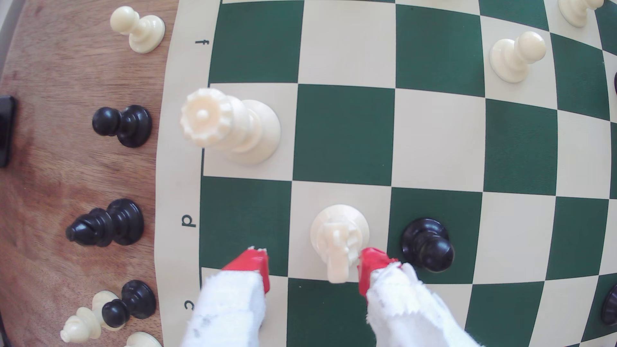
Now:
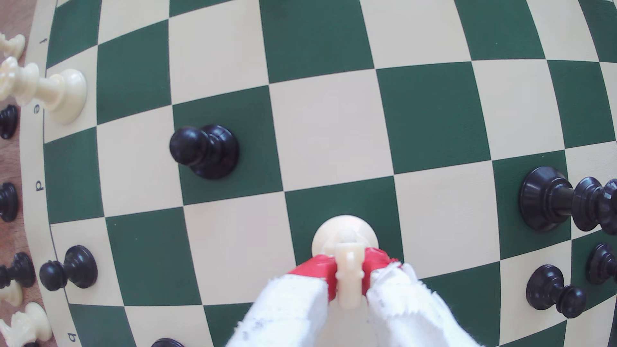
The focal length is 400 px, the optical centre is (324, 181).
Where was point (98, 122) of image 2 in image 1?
[296, 178]
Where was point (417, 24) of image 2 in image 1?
[589, 161]
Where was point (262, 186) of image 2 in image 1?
[459, 277]
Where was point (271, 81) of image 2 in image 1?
[487, 188]
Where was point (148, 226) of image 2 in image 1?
[342, 295]
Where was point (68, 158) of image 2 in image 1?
[244, 204]
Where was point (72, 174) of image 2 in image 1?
[249, 223]
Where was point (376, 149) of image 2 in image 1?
[543, 259]
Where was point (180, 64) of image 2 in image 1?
[406, 146]
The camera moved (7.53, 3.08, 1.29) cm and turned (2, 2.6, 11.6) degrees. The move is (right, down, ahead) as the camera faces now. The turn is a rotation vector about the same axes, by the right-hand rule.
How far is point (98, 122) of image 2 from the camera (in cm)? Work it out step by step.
Match in image 1: (296, 178)
Lens distortion: too large to triangulate
Depth by eye ≈ 13.5 cm
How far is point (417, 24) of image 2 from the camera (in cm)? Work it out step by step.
Match in image 1: (589, 161)
Lens distortion: too large to triangulate
Depth by eye ≈ 13.3 cm
